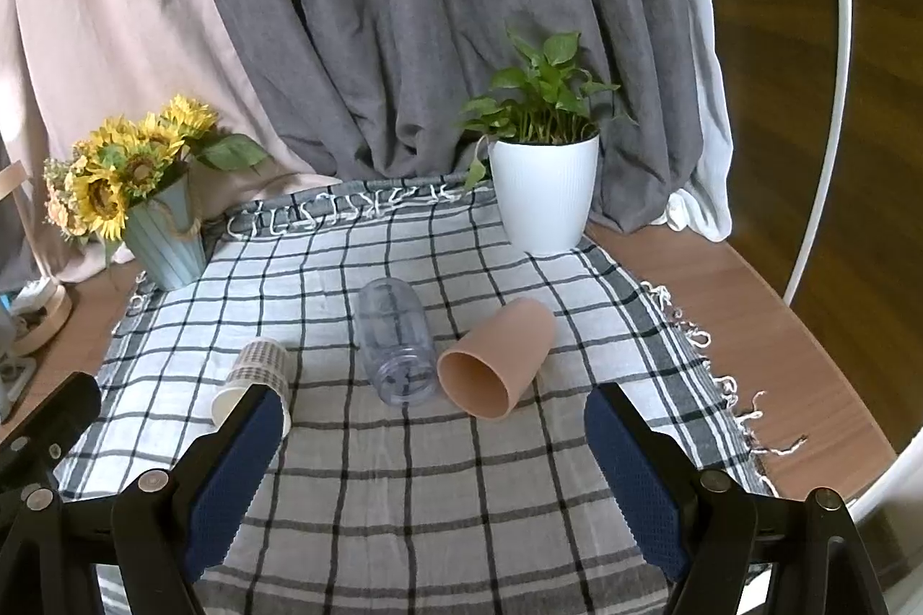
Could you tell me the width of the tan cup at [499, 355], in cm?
6.9 cm

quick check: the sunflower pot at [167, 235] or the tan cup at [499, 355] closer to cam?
the tan cup

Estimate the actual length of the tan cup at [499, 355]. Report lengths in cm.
12.1 cm

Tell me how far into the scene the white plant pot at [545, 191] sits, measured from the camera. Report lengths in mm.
505 mm

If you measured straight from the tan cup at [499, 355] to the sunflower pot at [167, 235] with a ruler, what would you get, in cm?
49.9 cm

